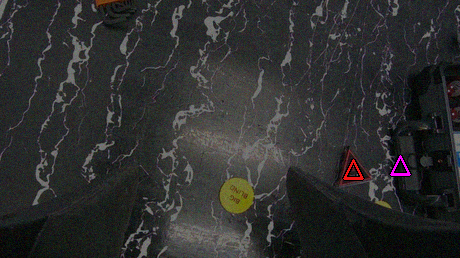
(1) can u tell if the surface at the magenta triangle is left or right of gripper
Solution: right
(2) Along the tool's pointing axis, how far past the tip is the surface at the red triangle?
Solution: approximately 13.2 cm
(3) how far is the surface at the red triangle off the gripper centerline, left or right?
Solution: right by 21.9 cm
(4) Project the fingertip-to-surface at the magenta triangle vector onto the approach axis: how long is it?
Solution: approximately 14.5 cm
